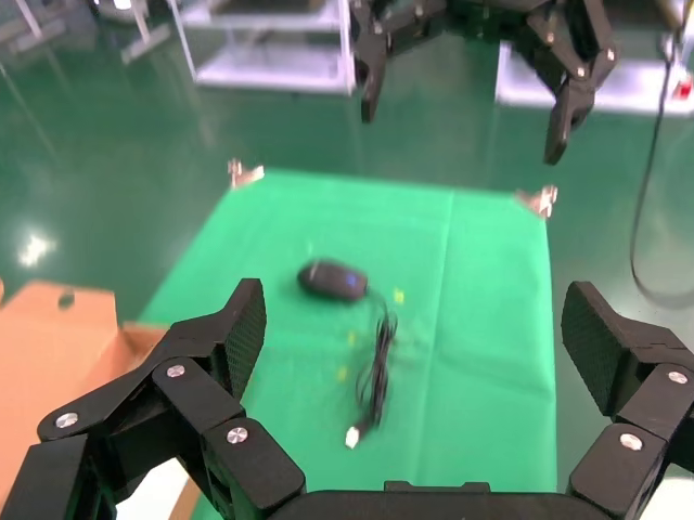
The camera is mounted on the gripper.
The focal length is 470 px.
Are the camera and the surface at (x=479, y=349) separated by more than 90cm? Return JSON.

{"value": false}

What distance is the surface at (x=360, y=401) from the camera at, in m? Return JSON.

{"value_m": 0.564}

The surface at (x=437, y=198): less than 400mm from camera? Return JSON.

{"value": false}

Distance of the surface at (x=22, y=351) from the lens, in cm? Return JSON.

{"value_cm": 61.5}

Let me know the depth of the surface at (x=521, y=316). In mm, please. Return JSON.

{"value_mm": 628}

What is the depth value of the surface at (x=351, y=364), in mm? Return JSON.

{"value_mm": 603}

